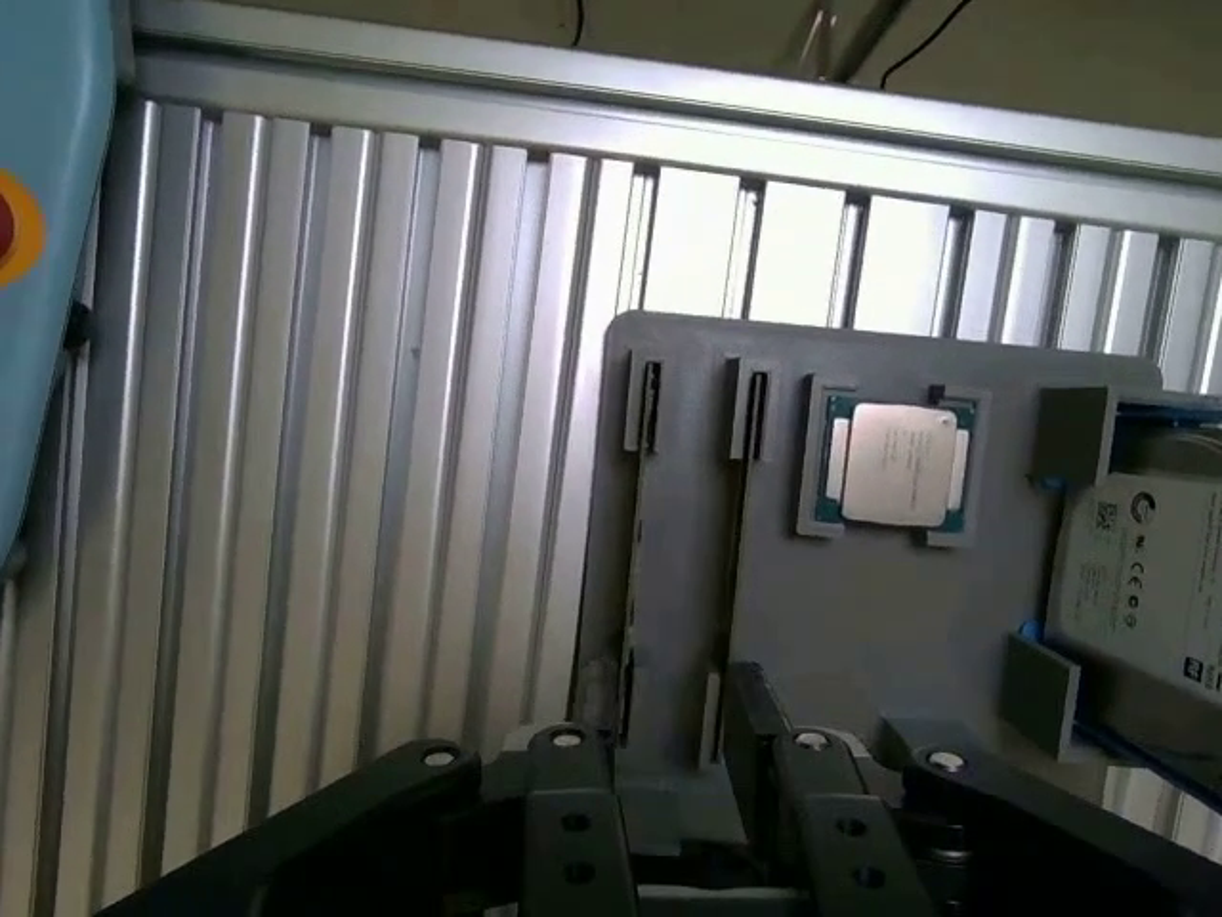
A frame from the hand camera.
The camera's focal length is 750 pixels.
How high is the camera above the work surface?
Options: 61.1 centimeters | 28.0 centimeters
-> 28.0 centimeters
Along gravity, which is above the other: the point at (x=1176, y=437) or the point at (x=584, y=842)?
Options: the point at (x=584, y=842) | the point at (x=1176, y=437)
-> the point at (x=584, y=842)
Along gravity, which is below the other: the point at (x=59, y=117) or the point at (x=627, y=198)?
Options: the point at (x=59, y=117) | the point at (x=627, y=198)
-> the point at (x=627, y=198)
